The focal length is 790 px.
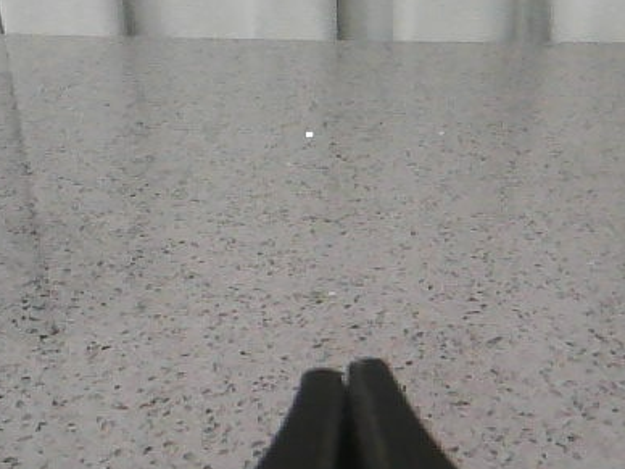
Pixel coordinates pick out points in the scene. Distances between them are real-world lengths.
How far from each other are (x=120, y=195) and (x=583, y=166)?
22.5 cm

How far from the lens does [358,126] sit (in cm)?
44.1

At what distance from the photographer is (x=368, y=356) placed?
0.843 ft

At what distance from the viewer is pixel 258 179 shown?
0.381 meters

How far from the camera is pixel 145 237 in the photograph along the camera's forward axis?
332mm

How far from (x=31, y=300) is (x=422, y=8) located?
0.403m

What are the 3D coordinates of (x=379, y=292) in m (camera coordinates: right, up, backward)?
(0.025, -0.021, -0.291)

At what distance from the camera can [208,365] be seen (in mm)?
256

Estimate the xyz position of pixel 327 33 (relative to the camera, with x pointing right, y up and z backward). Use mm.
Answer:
(12, 156, -607)

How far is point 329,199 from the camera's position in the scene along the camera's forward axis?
0.362 m

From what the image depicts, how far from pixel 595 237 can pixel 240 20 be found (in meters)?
0.375

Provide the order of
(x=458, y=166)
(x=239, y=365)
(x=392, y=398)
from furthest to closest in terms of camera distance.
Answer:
(x=458, y=166), (x=239, y=365), (x=392, y=398)

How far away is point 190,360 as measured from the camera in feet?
0.849

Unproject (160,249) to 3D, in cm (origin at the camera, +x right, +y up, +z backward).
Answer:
(-6.2, -0.6, -32.3)

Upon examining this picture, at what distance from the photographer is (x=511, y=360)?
0.254 metres

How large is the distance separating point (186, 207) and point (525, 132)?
0.638ft

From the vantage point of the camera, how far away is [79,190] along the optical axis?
372mm

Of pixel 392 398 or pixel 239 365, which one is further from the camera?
pixel 239 365

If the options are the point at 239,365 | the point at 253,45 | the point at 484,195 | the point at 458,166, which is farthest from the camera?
the point at 253,45

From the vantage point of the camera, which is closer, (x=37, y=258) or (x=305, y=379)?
(x=305, y=379)

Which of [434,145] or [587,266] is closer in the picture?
[587,266]

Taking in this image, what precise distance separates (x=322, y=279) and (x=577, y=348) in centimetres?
9.5

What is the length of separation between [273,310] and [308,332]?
20 mm
